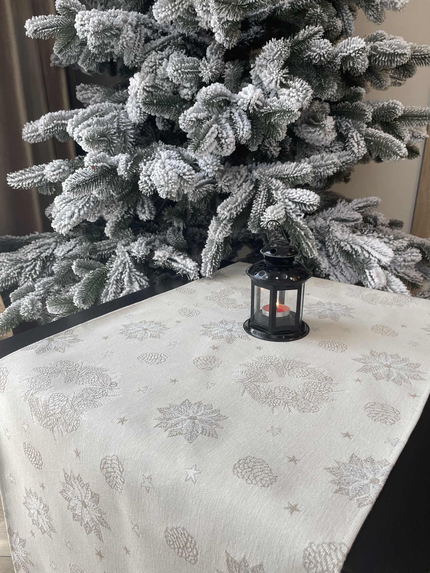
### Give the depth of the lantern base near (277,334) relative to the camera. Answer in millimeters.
Approx. 756mm

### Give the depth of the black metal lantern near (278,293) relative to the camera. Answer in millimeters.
Approx. 797mm

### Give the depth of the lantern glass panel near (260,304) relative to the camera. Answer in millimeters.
Approx. 786mm

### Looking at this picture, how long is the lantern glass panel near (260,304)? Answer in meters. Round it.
Approx. 0.06m

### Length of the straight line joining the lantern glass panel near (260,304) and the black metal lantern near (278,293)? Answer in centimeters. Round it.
Approx. 3cm

